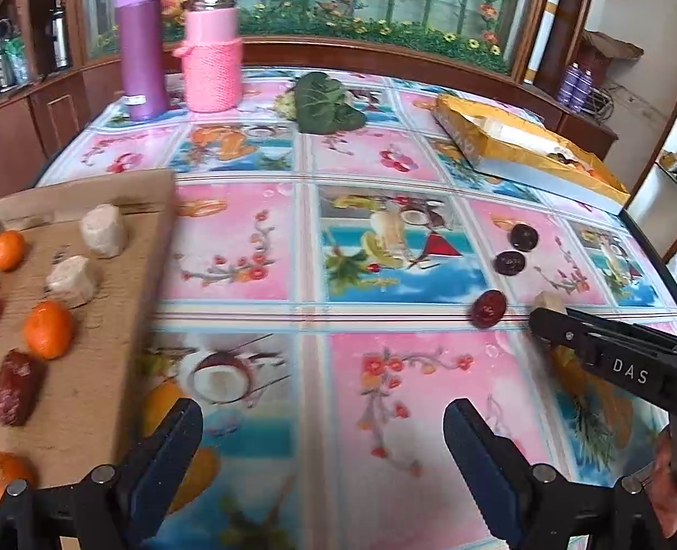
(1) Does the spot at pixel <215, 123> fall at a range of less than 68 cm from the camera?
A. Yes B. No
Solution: A.
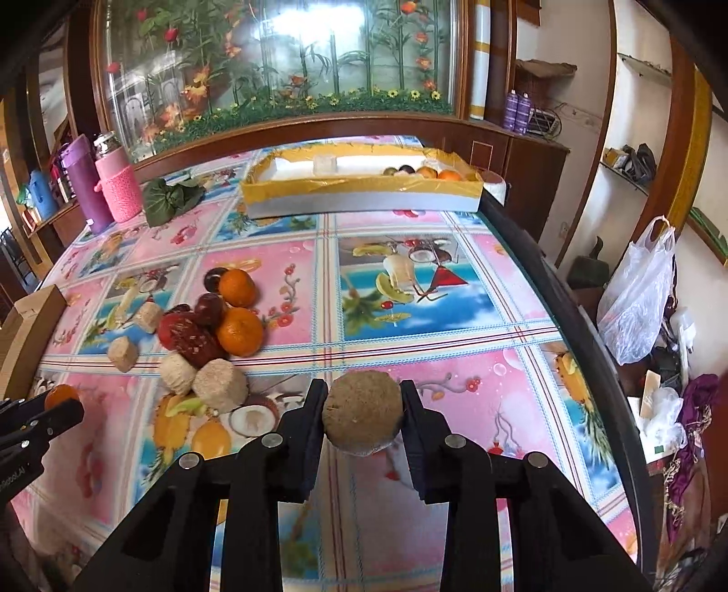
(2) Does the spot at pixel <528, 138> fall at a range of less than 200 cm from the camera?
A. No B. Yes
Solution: B.
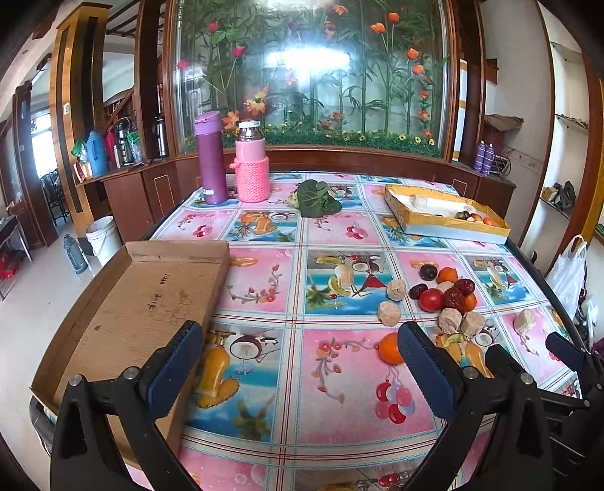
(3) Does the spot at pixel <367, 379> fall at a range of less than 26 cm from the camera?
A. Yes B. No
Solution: A.
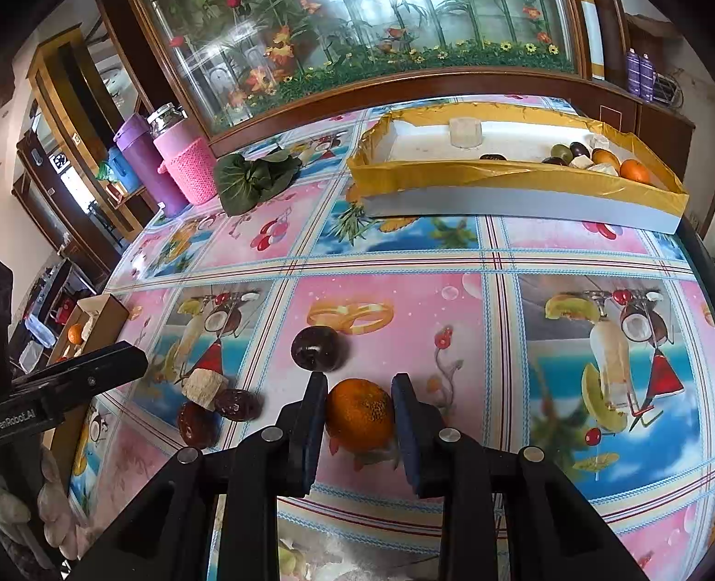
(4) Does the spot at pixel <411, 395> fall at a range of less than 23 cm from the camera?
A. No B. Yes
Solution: B.
